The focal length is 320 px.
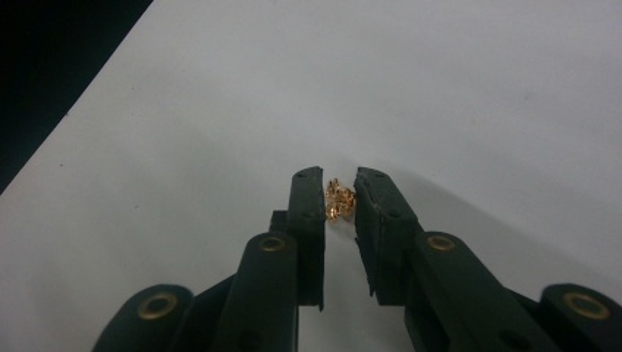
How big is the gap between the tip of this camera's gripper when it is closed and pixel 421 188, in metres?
0.03

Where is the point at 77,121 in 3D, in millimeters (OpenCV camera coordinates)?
(-165, -39, 224)

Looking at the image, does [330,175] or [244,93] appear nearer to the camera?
[330,175]

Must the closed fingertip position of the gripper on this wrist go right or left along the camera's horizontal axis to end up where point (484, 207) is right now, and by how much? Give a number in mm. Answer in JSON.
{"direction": "right", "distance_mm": 49}

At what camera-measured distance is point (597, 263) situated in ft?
0.29

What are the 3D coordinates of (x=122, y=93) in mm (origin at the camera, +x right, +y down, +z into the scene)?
(-126, -55, 212)

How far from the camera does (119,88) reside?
215mm

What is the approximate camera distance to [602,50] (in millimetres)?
105

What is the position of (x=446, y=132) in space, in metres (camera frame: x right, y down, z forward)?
(0.050, -0.016, 0.117)

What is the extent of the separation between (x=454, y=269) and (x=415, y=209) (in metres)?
0.06

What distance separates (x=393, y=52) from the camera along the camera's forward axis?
0.14 meters

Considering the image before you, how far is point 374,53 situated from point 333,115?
1.31 inches

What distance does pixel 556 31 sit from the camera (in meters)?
0.11

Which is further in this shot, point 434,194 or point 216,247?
point 216,247

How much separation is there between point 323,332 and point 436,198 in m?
0.06

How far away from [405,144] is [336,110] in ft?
0.11

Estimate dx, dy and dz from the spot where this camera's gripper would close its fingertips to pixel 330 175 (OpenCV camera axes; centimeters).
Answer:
(0.0, -0.7, 1.9)

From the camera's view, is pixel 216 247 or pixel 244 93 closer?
pixel 216 247

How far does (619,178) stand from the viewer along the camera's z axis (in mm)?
93

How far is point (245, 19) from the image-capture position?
18.4 centimetres

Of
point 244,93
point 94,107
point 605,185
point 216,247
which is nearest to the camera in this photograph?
point 605,185

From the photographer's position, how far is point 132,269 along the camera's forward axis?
158mm

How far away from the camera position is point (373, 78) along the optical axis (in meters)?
0.14

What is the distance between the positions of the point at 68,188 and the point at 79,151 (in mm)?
25

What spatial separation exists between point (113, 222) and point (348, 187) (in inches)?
5.42

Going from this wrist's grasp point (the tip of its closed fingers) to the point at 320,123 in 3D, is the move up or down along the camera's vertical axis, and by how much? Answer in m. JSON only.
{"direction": "up", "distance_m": 0.029}

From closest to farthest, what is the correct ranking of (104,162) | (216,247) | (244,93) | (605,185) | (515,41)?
(605,185)
(515,41)
(216,247)
(244,93)
(104,162)
